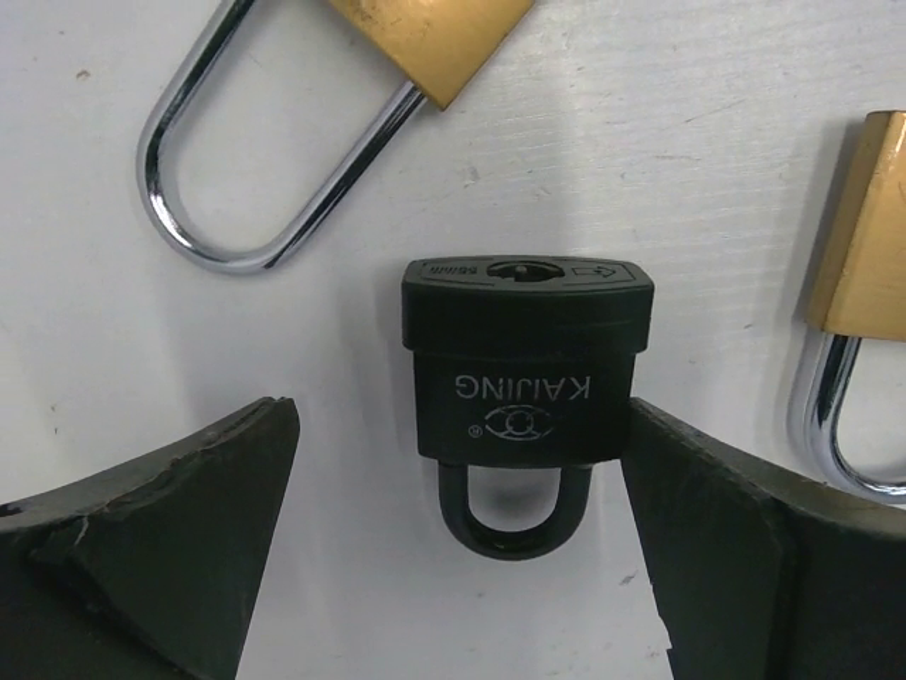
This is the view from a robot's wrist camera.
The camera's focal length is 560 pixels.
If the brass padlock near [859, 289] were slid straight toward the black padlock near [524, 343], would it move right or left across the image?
left

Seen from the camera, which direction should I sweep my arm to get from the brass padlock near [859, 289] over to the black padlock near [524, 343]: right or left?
left

